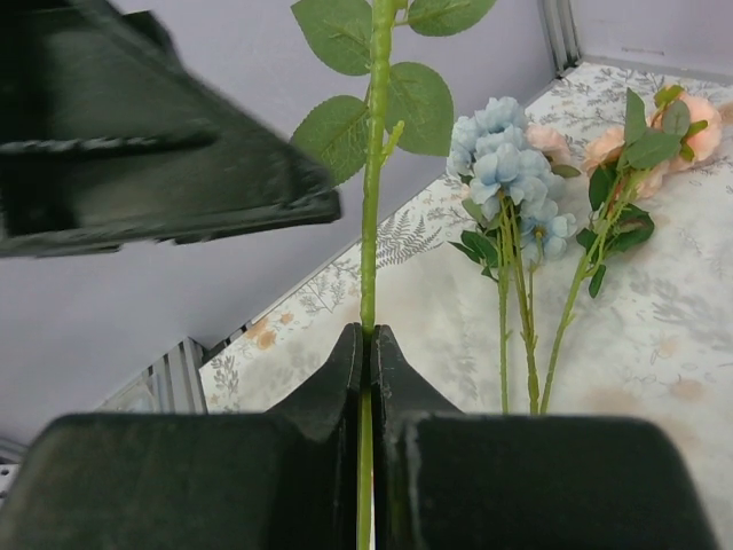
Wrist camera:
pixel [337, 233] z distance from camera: 687 millimeters
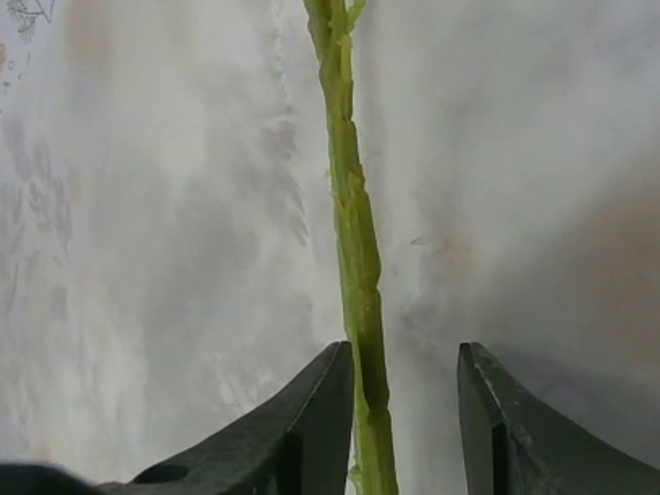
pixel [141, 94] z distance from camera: 266 millimeters
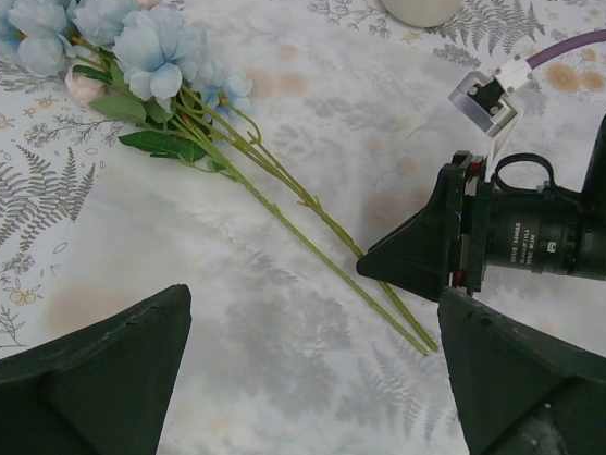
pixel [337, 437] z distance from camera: 336 millimeters
